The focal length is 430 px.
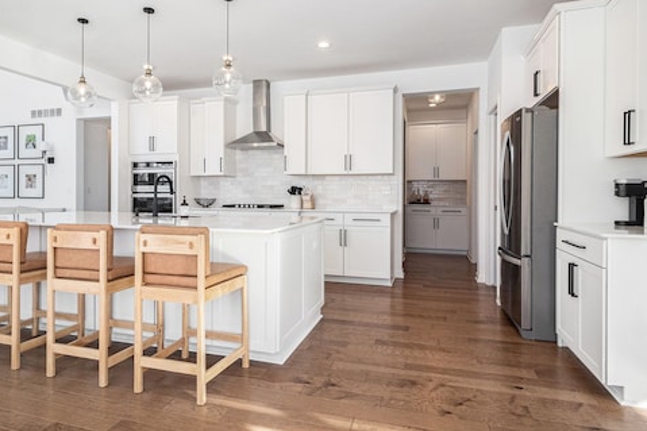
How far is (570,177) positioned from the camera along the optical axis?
10.5 feet

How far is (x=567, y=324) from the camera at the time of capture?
298cm

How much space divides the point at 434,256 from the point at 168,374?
6.27 metres

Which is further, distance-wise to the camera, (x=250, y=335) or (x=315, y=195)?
(x=315, y=195)

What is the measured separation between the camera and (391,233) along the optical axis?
523 cm

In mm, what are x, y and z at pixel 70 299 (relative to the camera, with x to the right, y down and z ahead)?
(-1962, 649, 3193)

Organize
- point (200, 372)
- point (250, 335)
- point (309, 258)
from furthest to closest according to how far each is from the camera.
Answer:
point (309, 258) → point (250, 335) → point (200, 372)

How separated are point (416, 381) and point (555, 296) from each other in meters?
1.40

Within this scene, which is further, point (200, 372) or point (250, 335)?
point (250, 335)

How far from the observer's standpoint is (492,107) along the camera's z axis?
5.05 meters

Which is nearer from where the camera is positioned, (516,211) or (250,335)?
(250,335)

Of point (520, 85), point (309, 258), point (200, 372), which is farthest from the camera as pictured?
point (520, 85)

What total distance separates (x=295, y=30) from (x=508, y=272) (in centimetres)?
300

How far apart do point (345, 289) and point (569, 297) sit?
2478 millimetres

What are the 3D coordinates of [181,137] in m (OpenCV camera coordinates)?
(-2.01, -1.11, 5.91)

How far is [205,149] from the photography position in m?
6.02

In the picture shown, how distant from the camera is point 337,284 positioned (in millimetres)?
5302

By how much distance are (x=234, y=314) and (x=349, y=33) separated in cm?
308

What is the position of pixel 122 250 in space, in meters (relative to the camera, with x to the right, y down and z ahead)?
(-1.50, 0.26, 3.09)

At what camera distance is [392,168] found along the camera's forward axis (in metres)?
5.45

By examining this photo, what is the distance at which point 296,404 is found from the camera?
7.22ft

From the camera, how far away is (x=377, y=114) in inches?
214

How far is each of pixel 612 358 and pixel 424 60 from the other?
3985 mm
